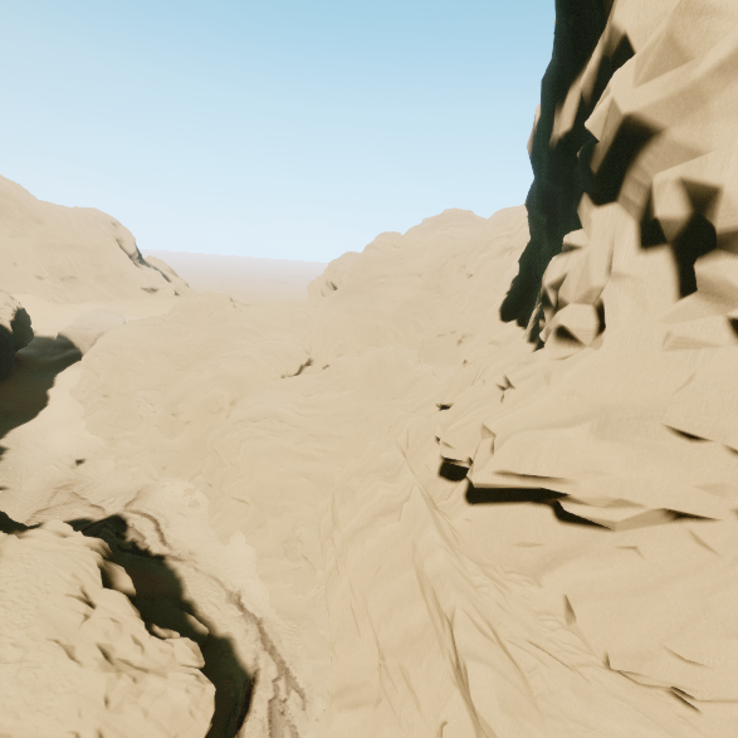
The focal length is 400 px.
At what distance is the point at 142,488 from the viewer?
1452 inches

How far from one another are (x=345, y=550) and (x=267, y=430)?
20.8 metres

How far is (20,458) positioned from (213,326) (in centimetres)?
2376

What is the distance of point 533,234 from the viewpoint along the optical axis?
16746 mm

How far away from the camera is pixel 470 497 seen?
10435 mm

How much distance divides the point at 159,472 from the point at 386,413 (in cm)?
2424

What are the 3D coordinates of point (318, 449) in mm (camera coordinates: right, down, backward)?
(-3848, 6113, -30266)

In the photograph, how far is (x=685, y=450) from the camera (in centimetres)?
786

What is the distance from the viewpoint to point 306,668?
22217 mm

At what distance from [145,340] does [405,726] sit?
48619 mm

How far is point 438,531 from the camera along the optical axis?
9116mm

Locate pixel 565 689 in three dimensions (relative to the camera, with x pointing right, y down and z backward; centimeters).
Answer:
(331, 543, -682)

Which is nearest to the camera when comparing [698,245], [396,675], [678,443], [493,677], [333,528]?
[493,677]

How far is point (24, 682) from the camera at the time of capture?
14.7m

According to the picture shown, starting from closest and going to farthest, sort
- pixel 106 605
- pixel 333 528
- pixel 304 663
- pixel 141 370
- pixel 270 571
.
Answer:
1. pixel 333 528
2. pixel 106 605
3. pixel 304 663
4. pixel 270 571
5. pixel 141 370

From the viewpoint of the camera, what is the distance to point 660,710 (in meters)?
7.25

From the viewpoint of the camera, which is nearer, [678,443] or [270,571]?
[678,443]

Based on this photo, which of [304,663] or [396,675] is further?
[304,663]

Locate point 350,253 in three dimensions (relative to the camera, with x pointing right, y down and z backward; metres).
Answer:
(-2.85, -16.93, -59.30)

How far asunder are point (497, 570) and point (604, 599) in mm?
2121

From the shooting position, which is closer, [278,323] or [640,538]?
[640,538]

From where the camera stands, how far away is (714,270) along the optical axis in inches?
284

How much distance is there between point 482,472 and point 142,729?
17530mm
